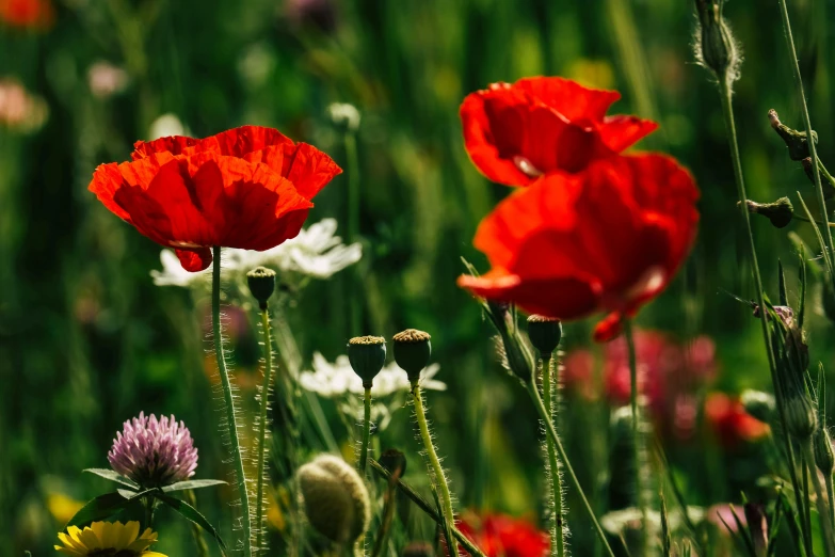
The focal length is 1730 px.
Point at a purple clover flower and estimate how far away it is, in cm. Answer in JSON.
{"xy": [154, 451], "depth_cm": 48.7}
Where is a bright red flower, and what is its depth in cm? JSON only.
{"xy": [215, 190], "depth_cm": 46.8}
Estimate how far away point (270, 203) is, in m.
0.47
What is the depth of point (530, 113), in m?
0.48
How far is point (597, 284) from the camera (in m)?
0.41
